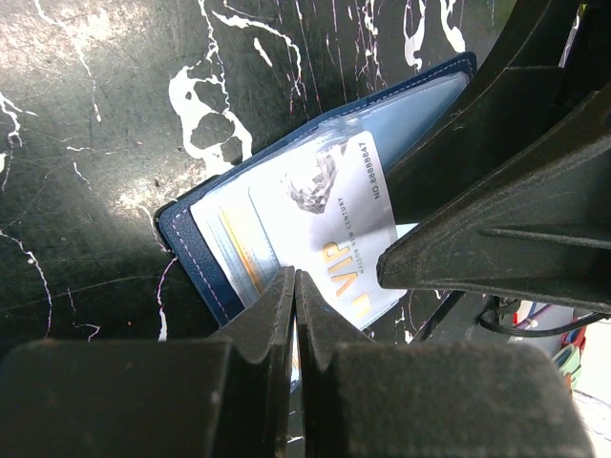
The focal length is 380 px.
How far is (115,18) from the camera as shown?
0.338 feet

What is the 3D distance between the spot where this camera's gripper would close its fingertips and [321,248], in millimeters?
16

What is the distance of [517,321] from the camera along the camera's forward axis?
0.410 metres

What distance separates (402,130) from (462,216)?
0.064 metres

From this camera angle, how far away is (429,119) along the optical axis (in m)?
0.169

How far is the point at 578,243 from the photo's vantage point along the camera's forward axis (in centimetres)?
11.3

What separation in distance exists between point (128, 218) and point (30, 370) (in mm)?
90

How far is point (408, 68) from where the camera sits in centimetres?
19.5

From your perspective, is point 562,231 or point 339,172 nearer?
point 562,231

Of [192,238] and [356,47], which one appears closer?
[192,238]

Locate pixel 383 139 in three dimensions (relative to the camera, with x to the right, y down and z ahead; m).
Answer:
(0.036, -0.040, 0.161)

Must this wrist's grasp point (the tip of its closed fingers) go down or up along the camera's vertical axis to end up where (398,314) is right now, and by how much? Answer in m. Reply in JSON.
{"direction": "down", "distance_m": 0.034}

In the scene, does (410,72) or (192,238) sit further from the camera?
(410,72)

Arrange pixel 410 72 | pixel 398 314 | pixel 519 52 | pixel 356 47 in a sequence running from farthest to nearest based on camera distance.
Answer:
pixel 398 314 → pixel 410 72 → pixel 356 47 → pixel 519 52

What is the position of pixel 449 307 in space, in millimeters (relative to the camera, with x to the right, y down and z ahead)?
(120, 60, 297)

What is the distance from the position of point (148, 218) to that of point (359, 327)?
0.367 feet

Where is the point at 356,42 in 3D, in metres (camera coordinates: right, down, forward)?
(0.026, -0.085, 0.167)

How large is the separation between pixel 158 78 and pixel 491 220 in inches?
4.40

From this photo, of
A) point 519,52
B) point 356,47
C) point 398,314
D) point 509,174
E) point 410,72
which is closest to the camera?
point 509,174

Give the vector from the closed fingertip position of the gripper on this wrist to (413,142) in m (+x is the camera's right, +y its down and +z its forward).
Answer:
(0.054, -0.059, 0.020)

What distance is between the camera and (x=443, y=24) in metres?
0.209

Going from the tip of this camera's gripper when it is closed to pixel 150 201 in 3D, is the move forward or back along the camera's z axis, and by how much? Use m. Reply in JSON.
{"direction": "back", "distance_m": 0.030}

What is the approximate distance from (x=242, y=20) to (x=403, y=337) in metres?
0.208

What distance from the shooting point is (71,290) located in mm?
109

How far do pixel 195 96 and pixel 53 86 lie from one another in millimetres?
40

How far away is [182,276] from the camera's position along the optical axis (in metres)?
0.132

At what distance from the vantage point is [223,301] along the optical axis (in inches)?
5.50
